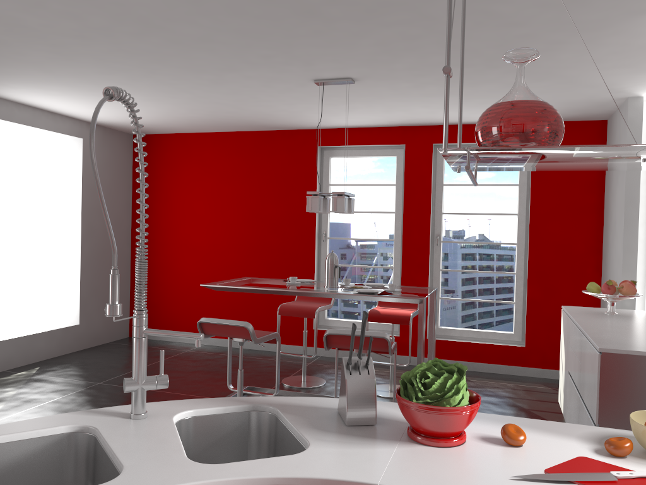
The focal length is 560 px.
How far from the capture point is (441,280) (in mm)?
6128

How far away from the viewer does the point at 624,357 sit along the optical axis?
9.18 ft

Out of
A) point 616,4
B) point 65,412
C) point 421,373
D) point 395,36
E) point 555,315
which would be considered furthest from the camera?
point 555,315

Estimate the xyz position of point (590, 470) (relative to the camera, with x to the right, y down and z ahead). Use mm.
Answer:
(632, 538, 1323)

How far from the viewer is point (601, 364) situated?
112 inches

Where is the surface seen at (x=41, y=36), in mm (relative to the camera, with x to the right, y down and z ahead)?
(-1756, -1287, 3495)

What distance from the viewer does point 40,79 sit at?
15.0 ft

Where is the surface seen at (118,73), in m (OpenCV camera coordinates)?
(-1.57, -1.30, 4.30)

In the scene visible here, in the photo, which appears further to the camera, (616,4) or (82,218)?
(82,218)

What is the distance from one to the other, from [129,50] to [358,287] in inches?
91.0

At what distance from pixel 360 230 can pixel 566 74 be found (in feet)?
9.61

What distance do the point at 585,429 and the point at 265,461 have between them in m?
0.94

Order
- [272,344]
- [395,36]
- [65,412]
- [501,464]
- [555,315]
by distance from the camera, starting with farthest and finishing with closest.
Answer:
[272,344]
[555,315]
[65,412]
[395,36]
[501,464]

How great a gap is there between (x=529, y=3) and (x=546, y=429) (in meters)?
2.14

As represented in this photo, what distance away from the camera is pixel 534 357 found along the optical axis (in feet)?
18.8

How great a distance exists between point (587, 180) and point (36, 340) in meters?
5.81

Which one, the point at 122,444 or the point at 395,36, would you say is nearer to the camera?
the point at 122,444

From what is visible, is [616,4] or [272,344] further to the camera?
[272,344]

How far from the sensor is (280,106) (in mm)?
5296

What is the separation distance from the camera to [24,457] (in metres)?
1.48

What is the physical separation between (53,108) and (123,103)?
4.80 meters

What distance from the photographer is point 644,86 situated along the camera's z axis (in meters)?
4.26

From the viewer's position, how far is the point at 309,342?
6470 millimetres
